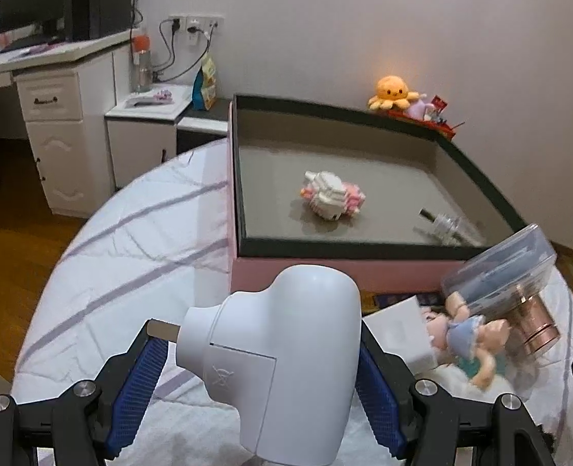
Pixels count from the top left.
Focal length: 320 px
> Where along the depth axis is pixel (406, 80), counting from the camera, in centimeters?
roughly 125.4 centimeters
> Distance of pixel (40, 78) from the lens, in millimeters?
roughly 727 millimeters
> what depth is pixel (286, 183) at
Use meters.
roughly 0.304 meters
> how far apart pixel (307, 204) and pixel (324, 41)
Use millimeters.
roughly 1198 millimeters
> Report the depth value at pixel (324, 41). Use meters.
roughly 1.170 meters
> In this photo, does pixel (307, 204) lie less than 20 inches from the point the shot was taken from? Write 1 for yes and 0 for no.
1
